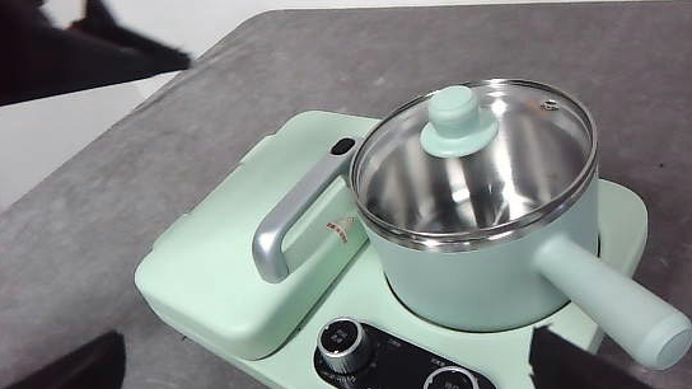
**gripper to the lid seen at (478,162): go left or go right?**
right

**fingertips to the lid seen at (478,162), forward component along the gripper's axis only (cm)?**
24.2 cm

